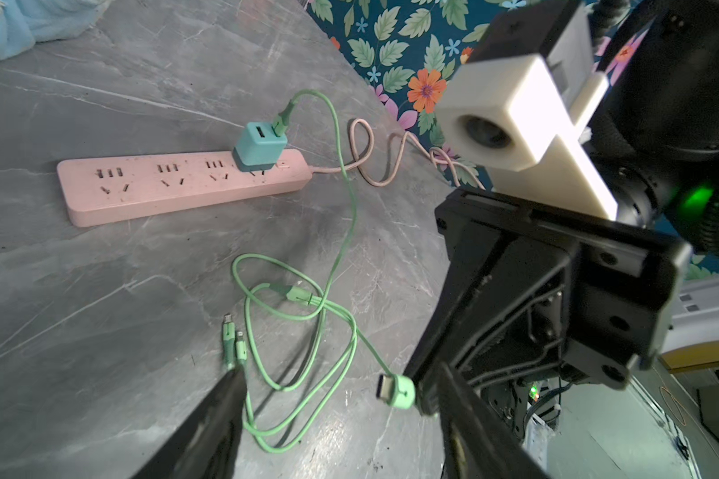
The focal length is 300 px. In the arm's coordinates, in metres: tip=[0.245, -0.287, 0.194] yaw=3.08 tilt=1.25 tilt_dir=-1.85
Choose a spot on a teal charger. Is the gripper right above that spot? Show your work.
Teal charger: at (259, 149)
Going straight down, the gripper lands at: (208, 443)
Gap right in the picture ≈ -0.029 m (measured parallel to the ground, though from here the point appears right of the landing spot)
Gap up in the picture ≈ 0.212 m
Picture right, in the arm's axes = (cos(yaw), sin(yaw)) = (cos(3.08), sin(3.08)) = (-0.998, 0.062)
Picture up, in the arm's axes = (-sin(yaw), cos(yaw)) = (-0.062, -0.998)
Move = gap right × picture right + gap up × picture up = -0.029 × (-0.998, 0.062) + 0.212 × (-0.062, -0.998) = (0.016, -0.213) m
Target = tip + move = (0.245, -0.287) + (0.016, -0.213) = (0.261, -0.500) m
Distance to move = √(0.016² + (-0.213)²) = 0.214 m
Lined up (within 0.02 m)? 0.214 ≥ 0.02, so no
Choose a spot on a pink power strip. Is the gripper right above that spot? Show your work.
Pink power strip: at (182, 184)
Going straight down, the gripper lands at: (208, 443)
Gap right in the picture ≈ -0.080 m
Gap up in the picture ≈ 0.171 m
Picture right, in the arm's axes = (cos(yaw), sin(yaw)) = (cos(3.08), sin(3.08)) = (-0.998, 0.062)
Picture up, in the arm's axes = (-sin(yaw), cos(yaw)) = (-0.062, -0.998)
Move = gap right × picture right + gap up × picture up = -0.080 × (-0.998, 0.062) + 0.171 × (-0.062, -0.998) = (0.069, -0.176) m
Target = tip + move = (0.245, -0.287) + (0.069, -0.176) = (0.314, -0.463) m
Distance to move = √(0.069² + (-0.176)²) = 0.189 m
Lined up (within 0.02 m)? 0.189 ≥ 0.02, so no
